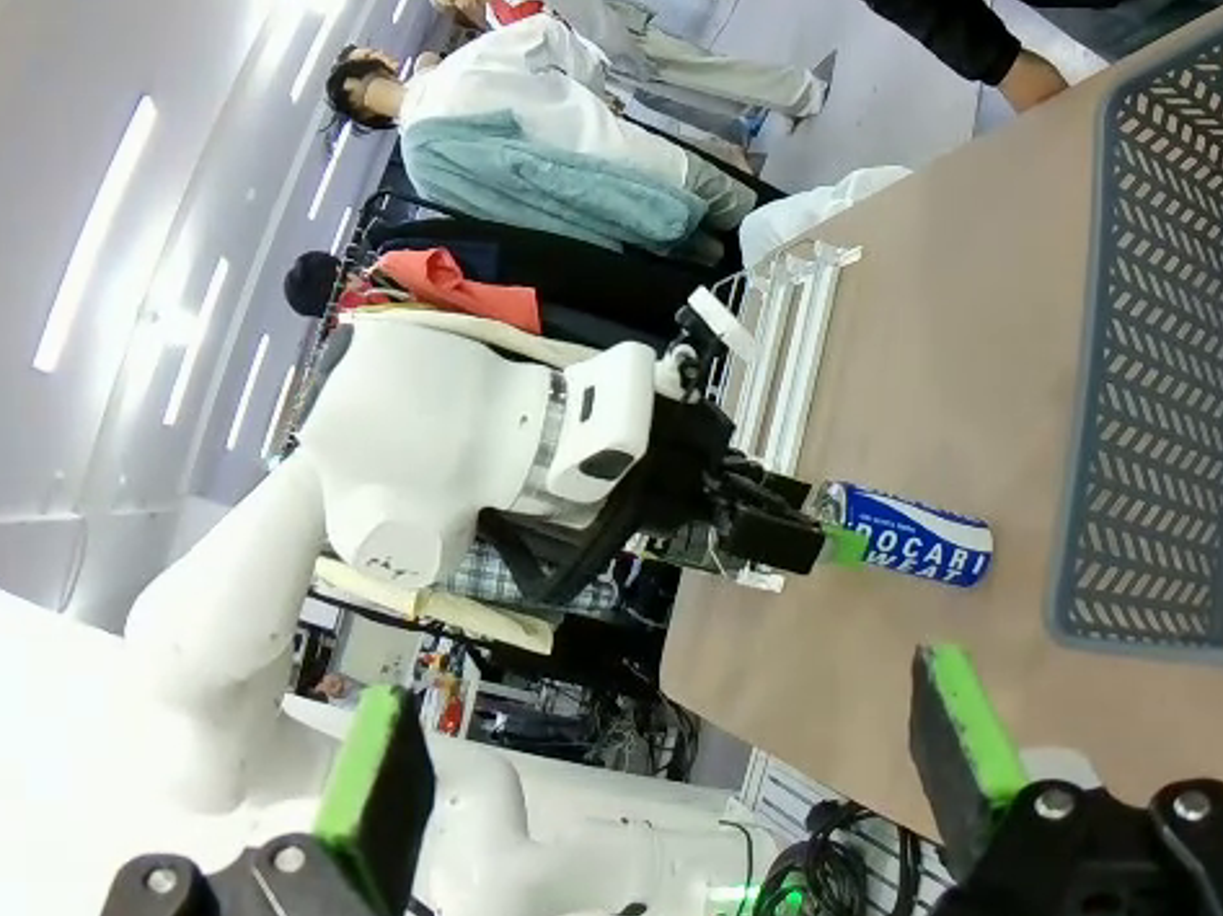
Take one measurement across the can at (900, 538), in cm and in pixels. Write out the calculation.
Physical size: about 4.8 cm
Opposite edges: (892, 571), (911, 501)
Size in pixels = sqrt((911 - 892)^2 + (571 - 501)^2) = 73 px
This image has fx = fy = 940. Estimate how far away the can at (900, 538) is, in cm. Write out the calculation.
Depth = focal length * physical size / size in pixels = 940 * 4.8 / 73 = 61.8 cm
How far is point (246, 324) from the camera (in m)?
4.885
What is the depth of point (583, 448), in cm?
49.0
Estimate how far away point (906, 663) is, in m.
0.689
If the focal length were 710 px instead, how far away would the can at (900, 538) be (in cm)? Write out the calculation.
Depth = focal length * physical size / size in pixels = 710 * 4.8 / 73 = 46.7 cm
